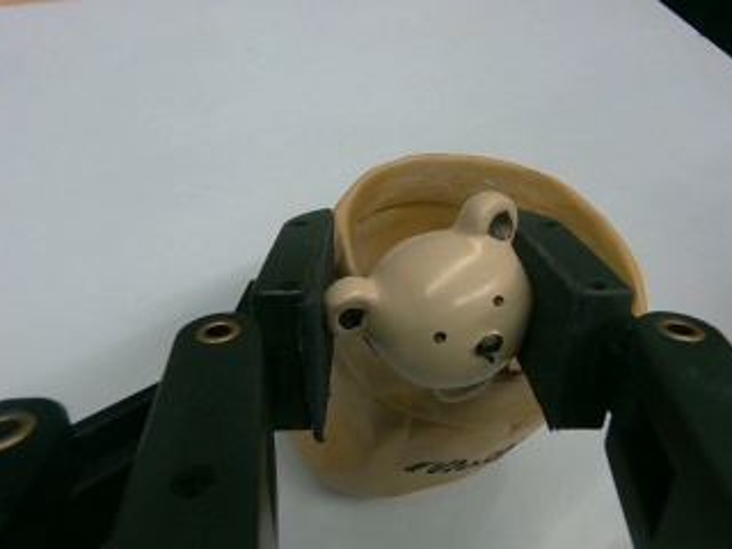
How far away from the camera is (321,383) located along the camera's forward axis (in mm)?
87

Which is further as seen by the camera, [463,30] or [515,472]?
[463,30]

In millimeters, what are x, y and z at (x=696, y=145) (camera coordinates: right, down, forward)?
(213, -83, 311)

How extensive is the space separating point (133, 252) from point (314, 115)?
0.364ft

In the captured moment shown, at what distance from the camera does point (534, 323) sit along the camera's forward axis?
0.09 meters

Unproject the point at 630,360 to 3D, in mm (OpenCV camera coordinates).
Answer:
(40, 13, 74)

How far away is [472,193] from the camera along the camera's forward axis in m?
0.14

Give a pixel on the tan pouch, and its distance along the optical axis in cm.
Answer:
[438,458], 11.6 cm

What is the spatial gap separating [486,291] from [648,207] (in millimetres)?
226

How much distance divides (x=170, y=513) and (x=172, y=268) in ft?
0.48

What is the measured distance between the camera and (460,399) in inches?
3.92

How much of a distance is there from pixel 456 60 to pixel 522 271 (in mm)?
249

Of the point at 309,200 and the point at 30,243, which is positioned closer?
the point at 30,243

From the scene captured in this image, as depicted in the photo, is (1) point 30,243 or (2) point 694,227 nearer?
(1) point 30,243

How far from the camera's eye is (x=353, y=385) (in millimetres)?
105

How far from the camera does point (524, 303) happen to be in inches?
3.55

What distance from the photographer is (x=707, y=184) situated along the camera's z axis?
0.950ft

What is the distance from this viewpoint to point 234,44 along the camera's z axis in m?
0.26
